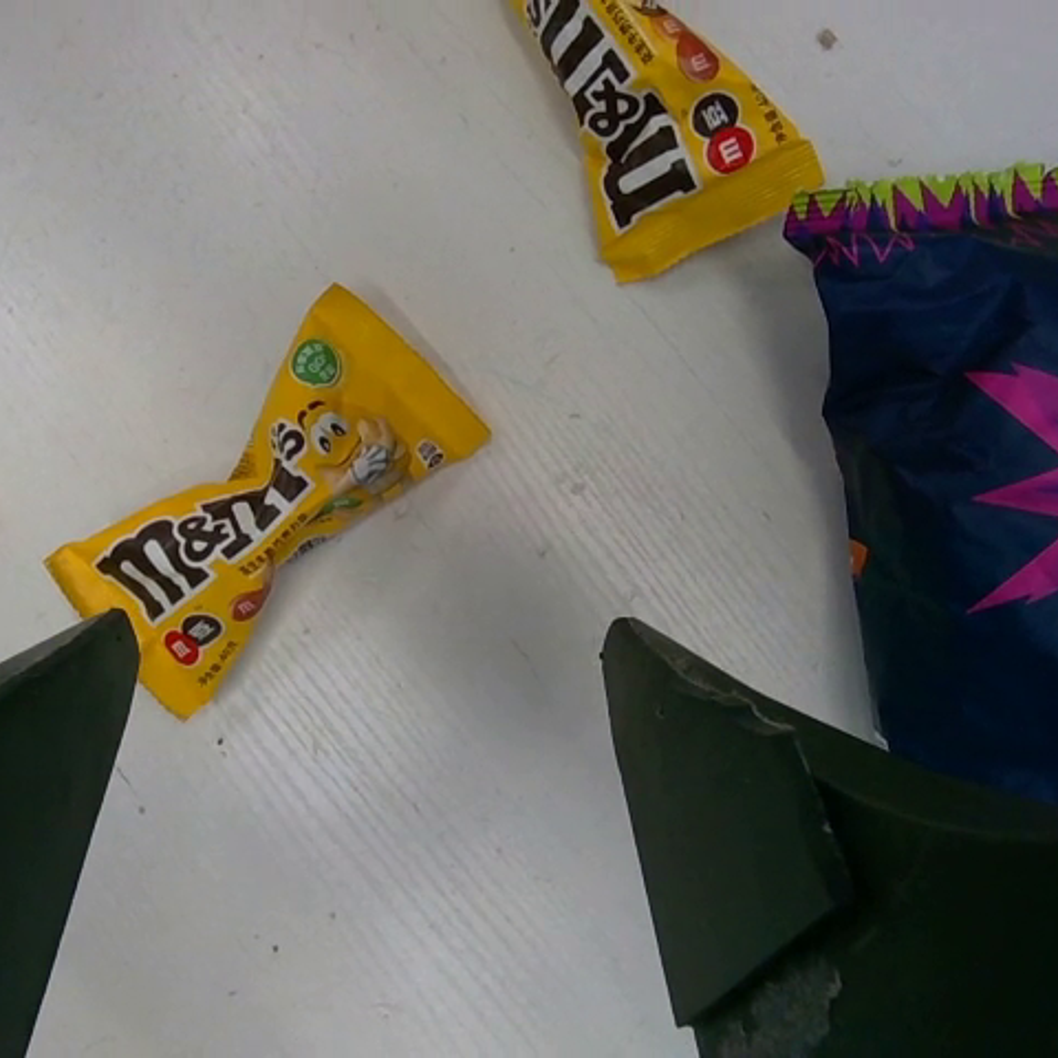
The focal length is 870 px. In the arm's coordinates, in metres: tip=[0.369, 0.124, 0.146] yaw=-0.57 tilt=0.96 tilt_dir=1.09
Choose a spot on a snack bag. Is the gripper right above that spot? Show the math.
Snack bag: at (964, 285)
Spot straight below the gripper: (434, 621)
Gap right in the image ≈ 0.132 m
Gap up in the image ≈ 0.083 m
Image right, in the arm's axes = (cos(yaw), sin(yaw)) = (cos(-0.57), sin(-0.57)) = (0.842, -0.540)
Image up, in the arm's axes = (-sin(yaw), cos(yaw)) = (0.540, 0.842)
Move = gap right × image right + gap up × image up = 0.132 × (0.842, -0.540) + 0.083 × (0.540, 0.842) = (0.156, -0.001) m
New position = tip + move = (0.369, 0.124) + (0.156, -0.001) = (0.525, 0.123) m
Distance to move = √(0.156² + (-0.001)²) = 0.156 m
Lined up (within 0.02 m)? 0.156 ≥ 0.02, so no
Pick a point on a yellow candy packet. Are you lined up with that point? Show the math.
Yellow candy packet: at (695, 159)
Spot straight below the gripper: (434, 621)
Gap right in the image ≈ 0.076 m
Gap up in the image ≈ 0.132 m
Image right, in the arm's axes = (cos(yaw), sin(yaw)) = (cos(-0.57), sin(-0.57)) = (0.842, -0.540)
Image up, in the arm's axes = (-sin(yaw), cos(yaw)) = (0.540, 0.842)
Move = gap right × image right + gap up × image up = 0.076 × (0.842, -0.540) + 0.132 × (0.540, 0.842) = (0.135, 0.070) m
New position = tip + move = (0.369, 0.124) + (0.135, 0.070) = (0.504, 0.194) m
Distance to move = √(0.135² + 0.070²) = 0.152 m
Lined up (within 0.02 m)? 0.152 ≥ 0.02, so no
